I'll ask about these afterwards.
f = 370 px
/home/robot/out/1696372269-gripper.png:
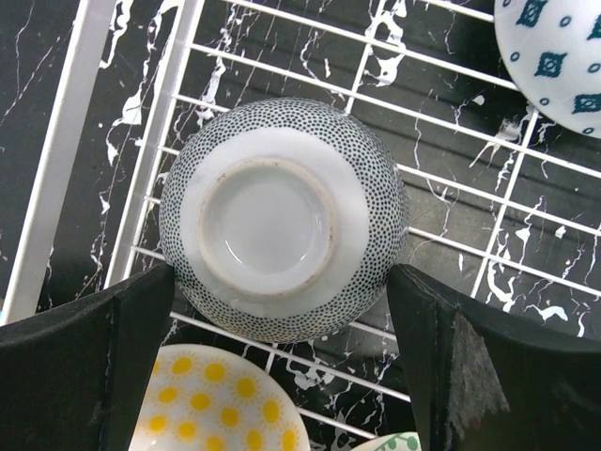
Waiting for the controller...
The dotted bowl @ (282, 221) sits 13.1 cm from the camera.
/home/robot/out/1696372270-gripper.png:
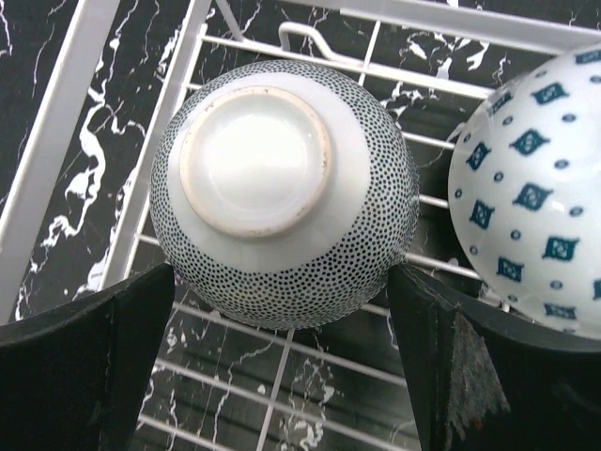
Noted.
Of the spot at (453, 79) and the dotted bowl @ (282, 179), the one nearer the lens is the dotted bowl @ (282, 179).
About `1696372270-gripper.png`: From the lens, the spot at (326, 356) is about 20.0 cm away.
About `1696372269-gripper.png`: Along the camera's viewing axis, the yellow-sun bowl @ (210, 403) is 16.1 cm out.
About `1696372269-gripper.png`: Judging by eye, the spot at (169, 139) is 22.9 cm from the camera.
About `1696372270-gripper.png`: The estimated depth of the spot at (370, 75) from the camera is 21.8 cm.
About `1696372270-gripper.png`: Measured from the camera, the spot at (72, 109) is 12.7 cm away.
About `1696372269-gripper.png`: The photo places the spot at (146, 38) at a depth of 22.8 cm.
